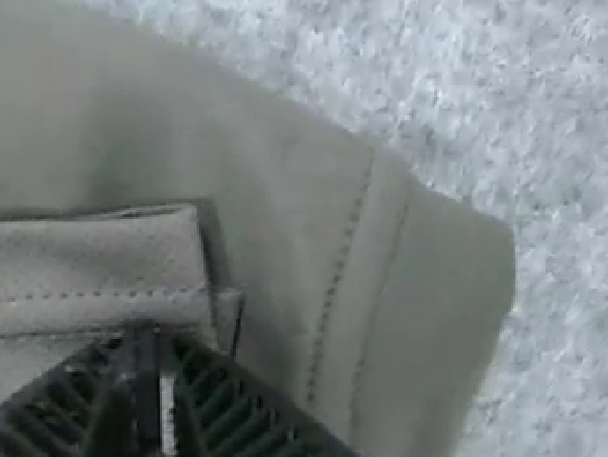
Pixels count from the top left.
sensor-to-point (36, 292) distance = 0.128 metres
nearer the camera, point (191, 392) or point (219, 198) = point (191, 392)
direct distance point (455, 39)–point (527, 380) = 0.066 metres
